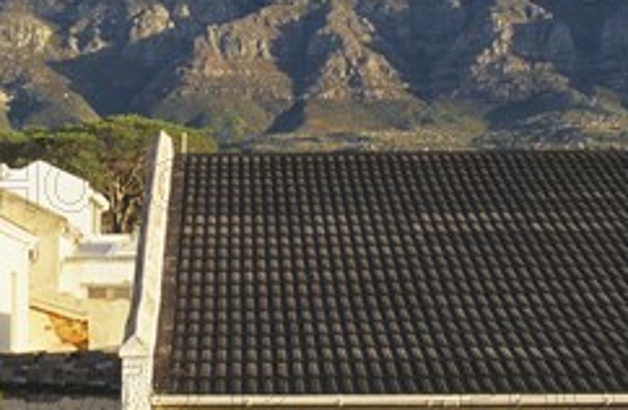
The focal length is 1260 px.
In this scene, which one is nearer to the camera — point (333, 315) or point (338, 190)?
point (333, 315)

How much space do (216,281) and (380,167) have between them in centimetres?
448

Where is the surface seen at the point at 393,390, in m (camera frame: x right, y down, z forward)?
(0.85, 2.02, 13.82)

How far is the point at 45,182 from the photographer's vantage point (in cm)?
3815

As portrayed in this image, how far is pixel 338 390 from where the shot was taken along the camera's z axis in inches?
543

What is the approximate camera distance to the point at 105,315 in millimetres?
27575

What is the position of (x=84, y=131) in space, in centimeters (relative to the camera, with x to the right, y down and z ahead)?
(-1106, -357, 6015)

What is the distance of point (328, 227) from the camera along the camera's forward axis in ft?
57.5

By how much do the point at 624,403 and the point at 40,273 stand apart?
1624 centimetres

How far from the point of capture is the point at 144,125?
6142 cm

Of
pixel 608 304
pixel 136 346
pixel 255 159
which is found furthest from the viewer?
pixel 255 159

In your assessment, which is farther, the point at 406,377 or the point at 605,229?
the point at 605,229

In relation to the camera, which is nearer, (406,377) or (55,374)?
(406,377)

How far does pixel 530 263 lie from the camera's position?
16.8m

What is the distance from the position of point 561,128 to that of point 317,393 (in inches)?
2685

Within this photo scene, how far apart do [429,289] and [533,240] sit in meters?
2.14

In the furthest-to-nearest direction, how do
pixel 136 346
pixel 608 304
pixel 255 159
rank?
1. pixel 255 159
2. pixel 608 304
3. pixel 136 346

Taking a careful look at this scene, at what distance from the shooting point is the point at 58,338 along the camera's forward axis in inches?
1030

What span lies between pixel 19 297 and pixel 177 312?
920cm

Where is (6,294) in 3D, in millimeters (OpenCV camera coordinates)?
(-5512, 1604, 22194)

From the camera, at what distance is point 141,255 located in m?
15.5

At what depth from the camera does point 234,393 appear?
1366 centimetres

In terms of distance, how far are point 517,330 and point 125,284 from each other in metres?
15.5
